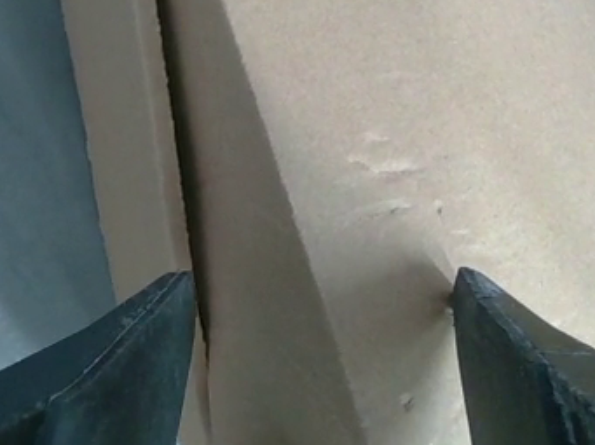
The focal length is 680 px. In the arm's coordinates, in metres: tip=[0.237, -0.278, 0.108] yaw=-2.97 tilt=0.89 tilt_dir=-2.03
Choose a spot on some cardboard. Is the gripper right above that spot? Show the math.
Cardboard: pixel (471, 16)
Spot straight below the gripper: (320, 287)
Offset right in the picture ~ 0.044 m
Offset up in the picture ~ 0.059 m
Picture right, in the arm's axes = (cos(yaw), sin(yaw)) = (cos(-2.97), sin(-2.97)) = (-0.985, -0.171)
Picture up, in the arm's axes = (-sin(yaw), cos(yaw)) = (0.171, -0.985)
Move = offset right * picture right + offset up * picture up = 0.044 * (-0.985, -0.171) + 0.059 * (0.171, -0.985) = (-0.033, -0.066) m
New position = tip + move = (0.237, -0.278) + (-0.033, -0.066) = (0.204, -0.344) m
Length of the move = sqrt((-0.033)**2 + (-0.066)**2) = 0.074 m
Lined up (within 0.02 m)? 0.074 >= 0.02, so no
